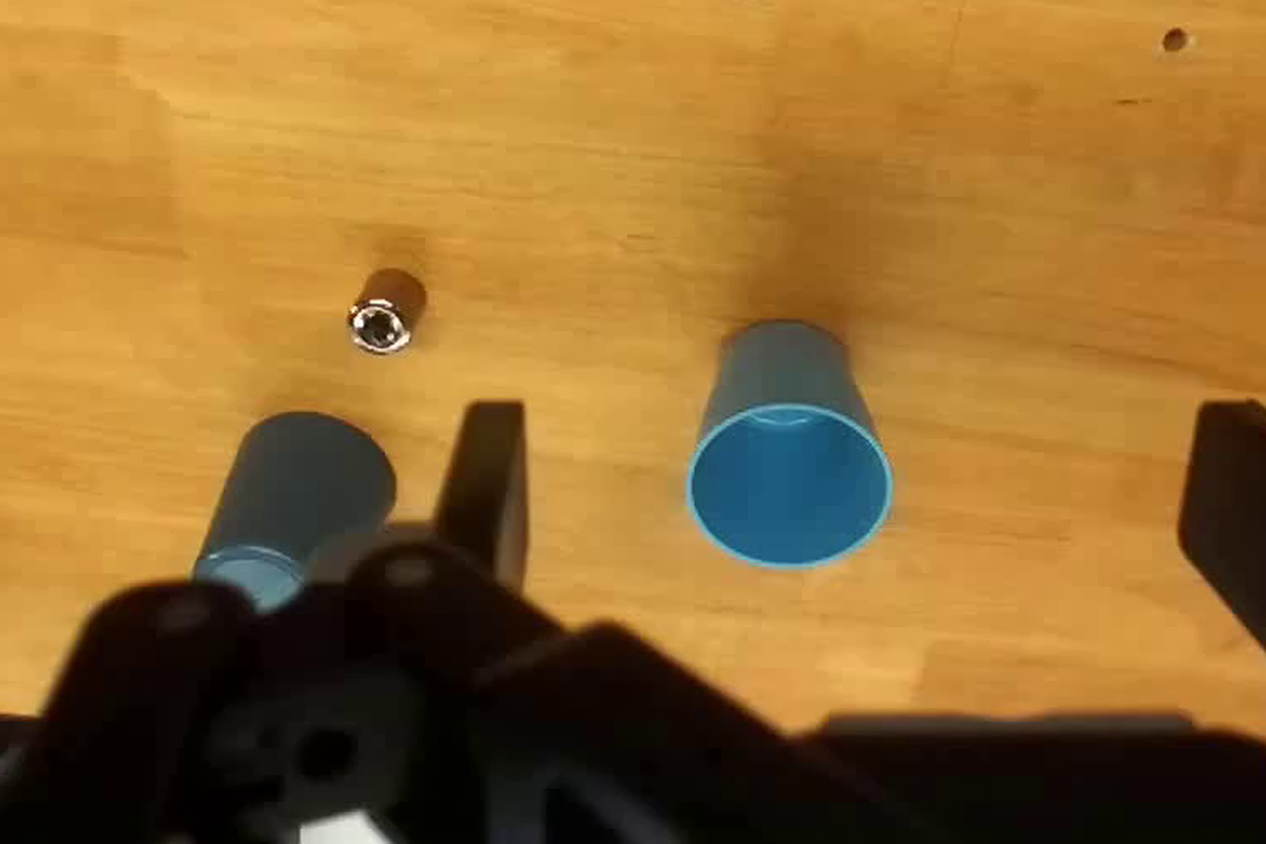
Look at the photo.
**Question:** Does the blue cup @ (785,474) stretch wider than 0.03 m? True or false?
**Answer:** true

**Question:** Range to the blue cup @ (785,474), in m?
**Answer:** roughly 0.498 m

